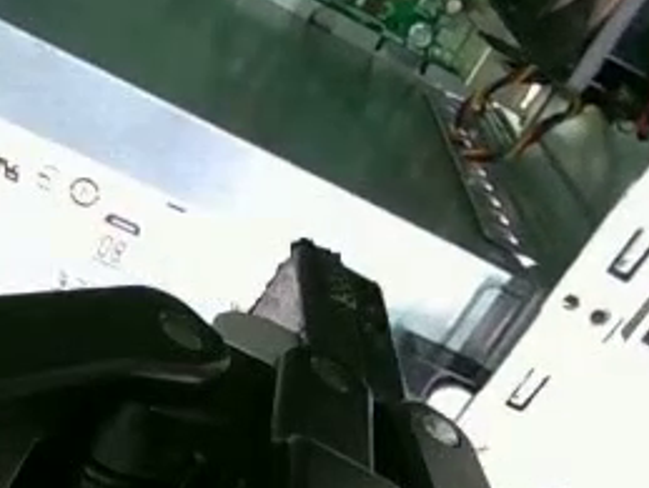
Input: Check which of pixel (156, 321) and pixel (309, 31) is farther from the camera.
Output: pixel (309, 31)
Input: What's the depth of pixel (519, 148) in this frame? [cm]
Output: 27.4
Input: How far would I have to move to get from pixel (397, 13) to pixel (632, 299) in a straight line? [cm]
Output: 16.4
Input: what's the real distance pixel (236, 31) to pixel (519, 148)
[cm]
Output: 8.6
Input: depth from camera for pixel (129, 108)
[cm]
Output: 20.8
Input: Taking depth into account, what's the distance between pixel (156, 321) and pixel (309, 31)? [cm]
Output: 23.8
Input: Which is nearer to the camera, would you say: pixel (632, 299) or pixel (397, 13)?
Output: pixel (632, 299)
